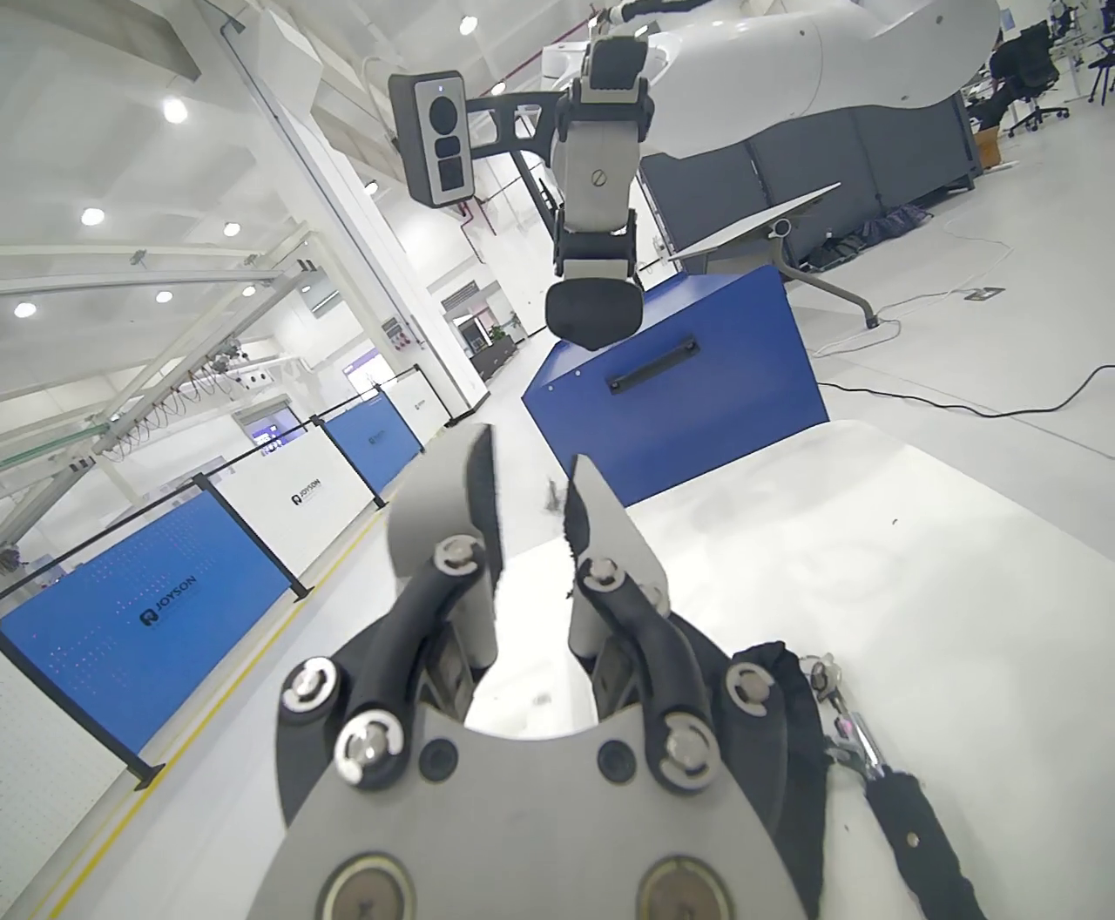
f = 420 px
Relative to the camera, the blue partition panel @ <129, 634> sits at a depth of 2181 mm.
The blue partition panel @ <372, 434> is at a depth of 4942 mm.
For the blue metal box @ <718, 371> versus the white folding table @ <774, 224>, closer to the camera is the blue metal box.
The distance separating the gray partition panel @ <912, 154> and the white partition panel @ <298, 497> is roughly 5994 mm.
